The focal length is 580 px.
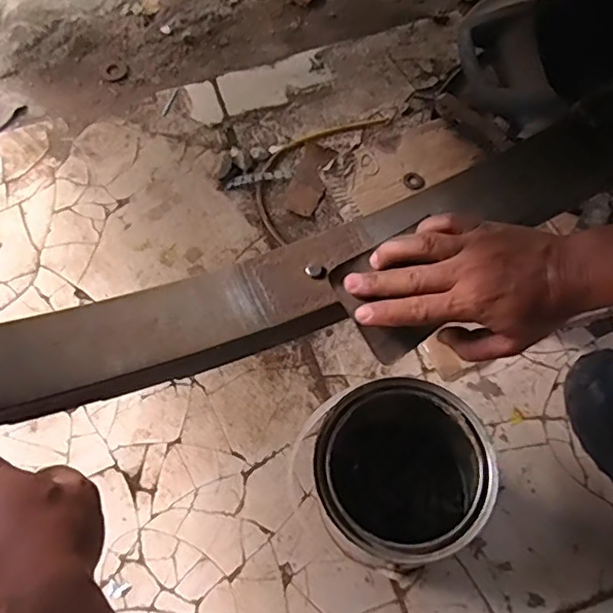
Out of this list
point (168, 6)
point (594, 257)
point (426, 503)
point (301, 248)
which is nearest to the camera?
point (594, 257)

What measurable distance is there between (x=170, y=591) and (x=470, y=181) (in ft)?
1.632

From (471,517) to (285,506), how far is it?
0.226 metres

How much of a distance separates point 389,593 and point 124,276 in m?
0.485

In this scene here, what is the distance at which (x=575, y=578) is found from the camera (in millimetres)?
581

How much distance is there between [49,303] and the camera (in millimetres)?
740

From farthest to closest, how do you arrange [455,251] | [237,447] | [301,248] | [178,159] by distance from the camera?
1. [178,159]
2. [237,447]
3. [301,248]
4. [455,251]

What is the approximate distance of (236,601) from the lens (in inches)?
23.33

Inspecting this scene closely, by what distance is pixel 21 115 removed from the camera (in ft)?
2.864

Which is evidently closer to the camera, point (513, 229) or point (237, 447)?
point (513, 229)

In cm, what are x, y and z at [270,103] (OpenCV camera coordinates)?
(-5.3, -30.4, 87.4)

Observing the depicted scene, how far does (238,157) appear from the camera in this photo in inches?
32.13

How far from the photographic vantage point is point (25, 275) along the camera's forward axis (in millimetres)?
759

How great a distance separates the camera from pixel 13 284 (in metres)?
0.754

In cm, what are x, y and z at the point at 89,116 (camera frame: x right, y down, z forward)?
(-32.5, -28.5, 87.3)

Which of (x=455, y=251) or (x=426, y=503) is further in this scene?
(x=426, y=503)

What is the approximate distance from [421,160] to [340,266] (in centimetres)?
41.1

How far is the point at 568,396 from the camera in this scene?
651mm

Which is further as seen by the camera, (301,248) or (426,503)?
(426,503)

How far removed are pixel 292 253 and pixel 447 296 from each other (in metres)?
0.127

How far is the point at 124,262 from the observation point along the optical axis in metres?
0.758

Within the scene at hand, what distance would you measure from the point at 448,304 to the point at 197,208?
0.471 metres

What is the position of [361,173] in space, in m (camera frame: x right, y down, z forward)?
(0.076, -0.182, 0.801)
